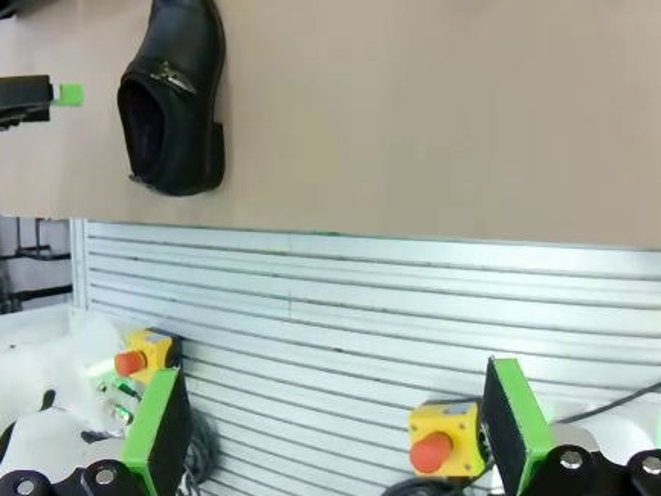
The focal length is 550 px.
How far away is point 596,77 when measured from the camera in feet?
1.283

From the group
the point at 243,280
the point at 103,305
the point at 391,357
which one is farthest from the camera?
the point at 103,305

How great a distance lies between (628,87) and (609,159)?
0.195 feet

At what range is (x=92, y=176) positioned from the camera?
0.725 metres

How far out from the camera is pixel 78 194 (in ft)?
2.454

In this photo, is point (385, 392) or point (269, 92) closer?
point (269, 92)

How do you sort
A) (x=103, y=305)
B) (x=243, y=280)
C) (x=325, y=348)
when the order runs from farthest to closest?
(x=103, y=305), (x=243, y=280), (x=325, y=348)

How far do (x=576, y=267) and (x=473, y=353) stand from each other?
0.153 metres

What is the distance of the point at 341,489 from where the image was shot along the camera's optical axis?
2.425 ft

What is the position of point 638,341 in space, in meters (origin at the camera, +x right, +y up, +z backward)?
(0.322, -0.101, -0.514)

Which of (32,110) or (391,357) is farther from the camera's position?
(391,357)

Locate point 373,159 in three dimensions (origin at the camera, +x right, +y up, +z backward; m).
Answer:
(0.039, 0.081, -0.503)

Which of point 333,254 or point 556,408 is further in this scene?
point 333,254

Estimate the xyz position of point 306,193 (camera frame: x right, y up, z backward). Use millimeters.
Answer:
(-24, 54, -544)

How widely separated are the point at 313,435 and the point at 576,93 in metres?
0.565

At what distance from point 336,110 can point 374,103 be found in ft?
0.133

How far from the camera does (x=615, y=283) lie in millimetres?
522

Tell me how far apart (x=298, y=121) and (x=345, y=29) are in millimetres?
102

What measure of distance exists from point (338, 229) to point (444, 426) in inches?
9.78

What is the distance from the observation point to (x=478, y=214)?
459 millimetres

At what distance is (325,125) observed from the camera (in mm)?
524

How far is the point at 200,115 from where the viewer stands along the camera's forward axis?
53.9 cm

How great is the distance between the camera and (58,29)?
747 millimetres
